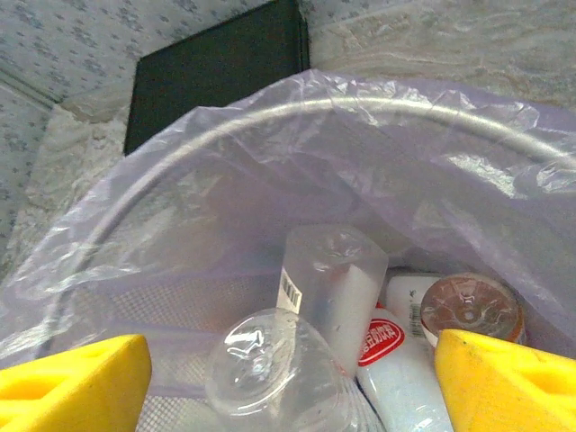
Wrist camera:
Input: How much reach is still needed along the approach axis to get level with the bin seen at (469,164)? Measure in cm. Round it. Tell me briefly.
Output: Close to 5 cm.
Input: How far is the bin laterally from where the fingertips are? Measure in cm. Round it. Tell me briefly.
Output: From here, 6 cm right.
